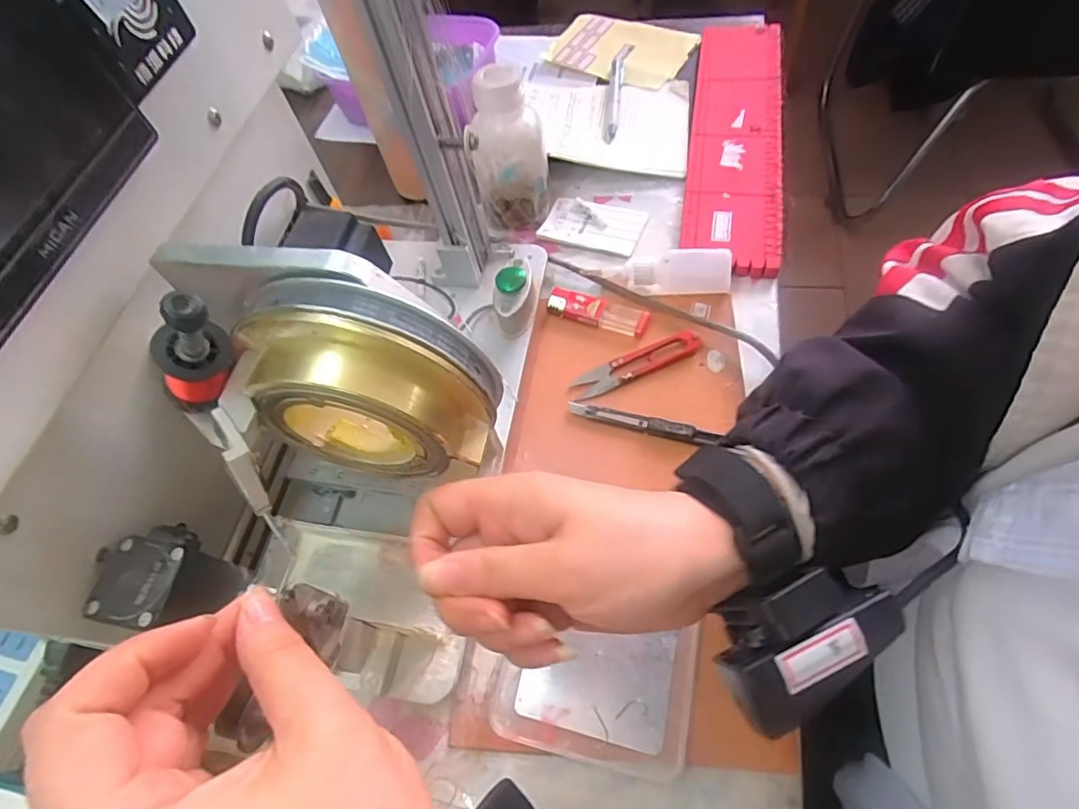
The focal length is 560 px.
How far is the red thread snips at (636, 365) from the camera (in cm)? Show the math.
Opposite edges: (572, 400), (702, 342)
Real size ≈ 10.7 cm
Size in the image = √((702 − 572)² + (400 − 342)²) = 142 px
Depth = focal length × real size ÷ size in the image = 560 × 10.7 ÷ 142 = 42.2 cm
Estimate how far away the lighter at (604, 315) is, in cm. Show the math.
Opposite edges: (548, 298), (647, 325)
Real size ≈ 8.2 cm
Size in the image = √((647 − 548)² + (325 − 298)²) = 103 px
Depth = focal length × real size ÷ size in the image = 560 × 8.2 ÷ 103 = 44.6 cm
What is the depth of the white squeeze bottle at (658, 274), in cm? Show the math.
Opposite edges: (601, 273), (732, 271)
Real size ≈ 10.5 cm
Size in the image = √((732 − 601)² + (273 − 271)²) = 131 px
Depth = focal length × real size ÷ size in the image = 560 × 10.5 ÷ 131 = 44.9 cm
